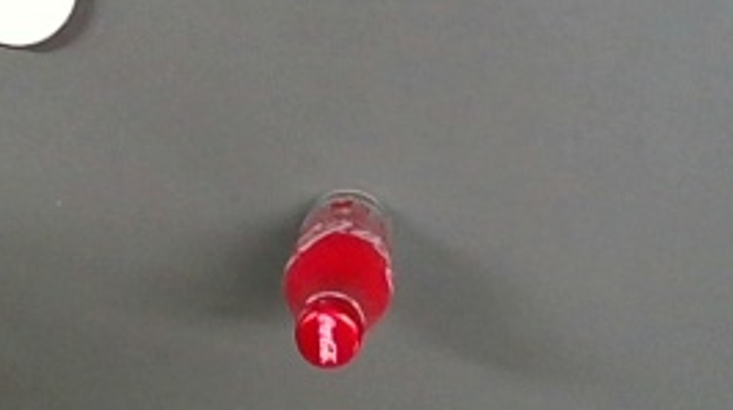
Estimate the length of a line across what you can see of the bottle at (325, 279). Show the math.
Actual span ≈ 5.1 cm
Opposite edges: (285, 279), (392, 279)
Span in pixels = 392 - 285 = 107 px
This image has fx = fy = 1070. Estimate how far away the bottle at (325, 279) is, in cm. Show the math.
Depth = focal length * actual span / span in pixels = 1070 * 5.1 / 107 = 51.0 cm
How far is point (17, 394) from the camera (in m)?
0.655
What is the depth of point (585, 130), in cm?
60.8
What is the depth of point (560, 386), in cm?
63.2
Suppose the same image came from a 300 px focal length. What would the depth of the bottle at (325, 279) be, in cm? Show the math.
Depth = focal length * actual span / span in pixels = 300 * 5.1 / 107 = 14.3 cm
